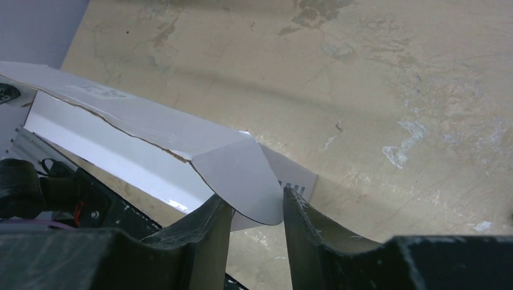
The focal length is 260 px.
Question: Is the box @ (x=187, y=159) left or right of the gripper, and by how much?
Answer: Left 2.9 centimetres.

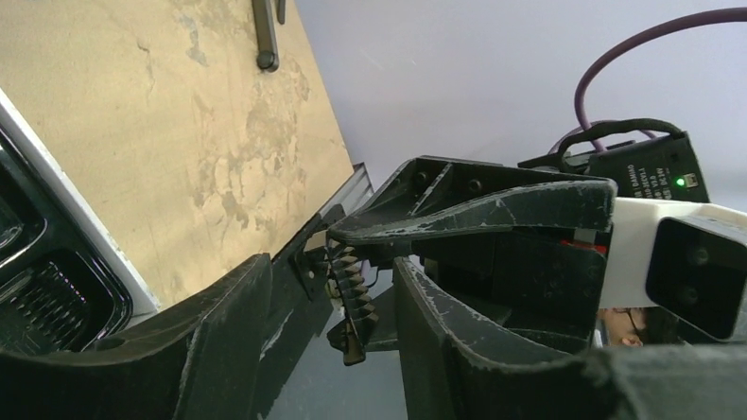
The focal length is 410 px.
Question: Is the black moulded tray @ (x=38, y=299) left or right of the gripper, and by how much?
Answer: Left 15.4 centimetres.

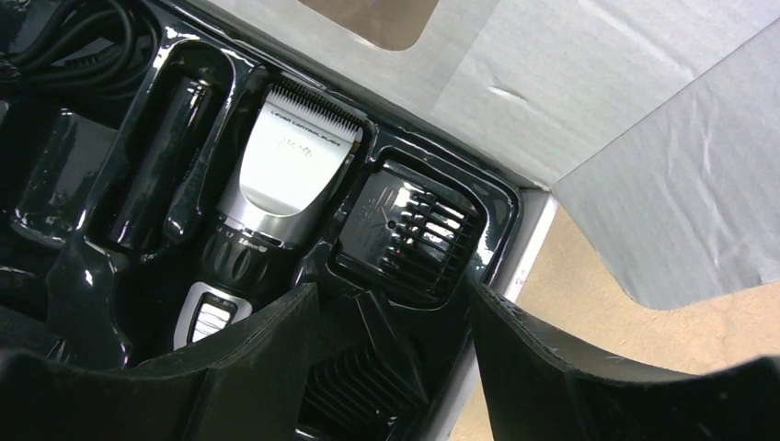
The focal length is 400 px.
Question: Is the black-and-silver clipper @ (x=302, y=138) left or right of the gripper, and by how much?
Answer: Left 3.6 centimetres.

